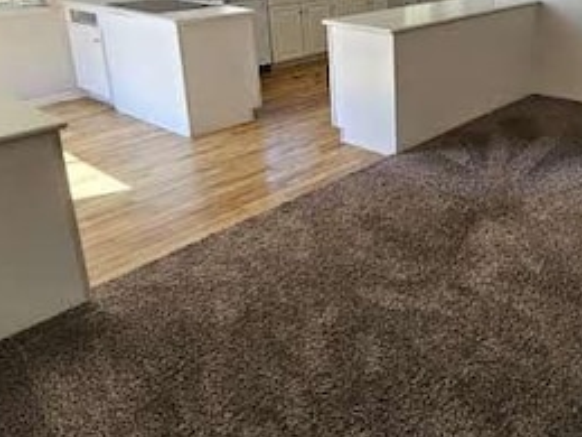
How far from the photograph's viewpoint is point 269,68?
6.60 metres

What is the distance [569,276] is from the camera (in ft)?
8.67

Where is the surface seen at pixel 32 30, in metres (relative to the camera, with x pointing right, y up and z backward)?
(-2.10, 1.65, -5.73)

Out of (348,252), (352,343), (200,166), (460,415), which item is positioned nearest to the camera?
(460,415)

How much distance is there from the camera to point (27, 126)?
2.62 m

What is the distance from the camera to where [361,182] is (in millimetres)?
3806

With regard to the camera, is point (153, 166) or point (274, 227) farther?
point (153, 166)

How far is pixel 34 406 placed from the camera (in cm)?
247

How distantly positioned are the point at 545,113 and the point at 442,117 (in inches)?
40.3

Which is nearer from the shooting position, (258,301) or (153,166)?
(258,301)

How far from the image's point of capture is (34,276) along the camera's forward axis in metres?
2.84

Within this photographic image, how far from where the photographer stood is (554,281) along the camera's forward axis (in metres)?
2.63

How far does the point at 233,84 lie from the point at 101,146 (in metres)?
1.01

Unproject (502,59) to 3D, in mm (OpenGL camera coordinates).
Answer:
(1753, 1318, -4764)

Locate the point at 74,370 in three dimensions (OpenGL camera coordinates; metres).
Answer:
(-0.71, -0.50, -2.61)

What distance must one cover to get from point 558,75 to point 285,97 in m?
2.54

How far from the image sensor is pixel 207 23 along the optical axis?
4652 millimetres

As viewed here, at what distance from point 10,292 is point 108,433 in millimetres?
827

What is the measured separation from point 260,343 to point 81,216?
171 cm

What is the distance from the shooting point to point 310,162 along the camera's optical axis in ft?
13.9

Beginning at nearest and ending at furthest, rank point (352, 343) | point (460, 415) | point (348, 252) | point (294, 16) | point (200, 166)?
point (460, 415) → point (352, 343) → point (348, 252) → point (200, 166) → point (294, 16)

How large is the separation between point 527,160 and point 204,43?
2523mm

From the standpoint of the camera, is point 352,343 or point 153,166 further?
point 153,166
